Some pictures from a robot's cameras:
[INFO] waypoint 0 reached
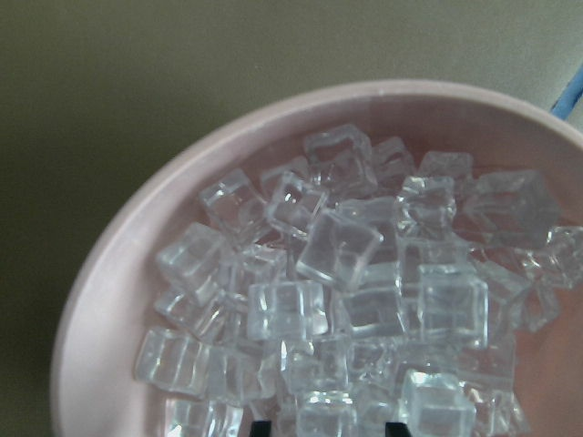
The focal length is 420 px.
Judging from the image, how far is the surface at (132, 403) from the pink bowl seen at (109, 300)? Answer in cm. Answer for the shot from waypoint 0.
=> roughly 5.4 cm
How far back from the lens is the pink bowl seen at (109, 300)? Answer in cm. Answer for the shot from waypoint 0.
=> roughly 13.9 cm
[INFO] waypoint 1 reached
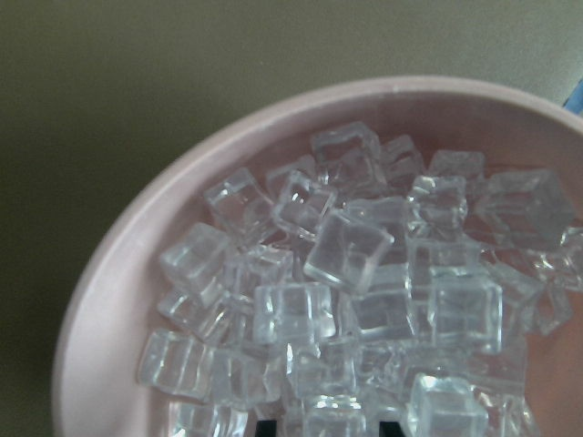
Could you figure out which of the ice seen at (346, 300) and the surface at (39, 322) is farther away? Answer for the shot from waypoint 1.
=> the surface at (39, 322)
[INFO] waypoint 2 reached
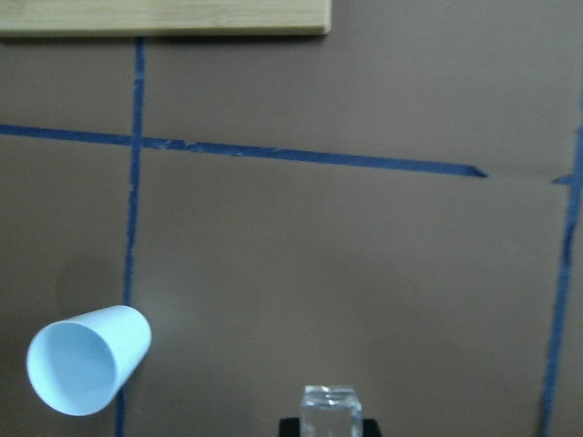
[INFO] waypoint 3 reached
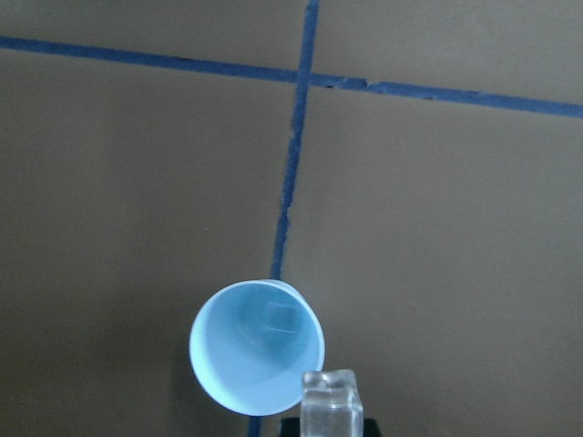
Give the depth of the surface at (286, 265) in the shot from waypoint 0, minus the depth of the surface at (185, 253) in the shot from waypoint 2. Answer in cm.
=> -23.7 cm
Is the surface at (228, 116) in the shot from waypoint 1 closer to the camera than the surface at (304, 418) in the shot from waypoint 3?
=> no
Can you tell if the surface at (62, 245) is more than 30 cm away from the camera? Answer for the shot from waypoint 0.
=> no
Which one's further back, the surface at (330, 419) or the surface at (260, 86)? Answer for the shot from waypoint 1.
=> the surface at (260, 86)
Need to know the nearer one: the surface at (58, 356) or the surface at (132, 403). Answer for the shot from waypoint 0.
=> the surface at (58, 356)
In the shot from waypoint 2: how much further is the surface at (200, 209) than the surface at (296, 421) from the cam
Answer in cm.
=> roughly 24.3 cm
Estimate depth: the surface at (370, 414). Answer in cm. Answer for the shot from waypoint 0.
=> roughly 16.6 cm
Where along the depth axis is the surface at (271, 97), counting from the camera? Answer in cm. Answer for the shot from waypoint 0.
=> roughly 20.1 cm
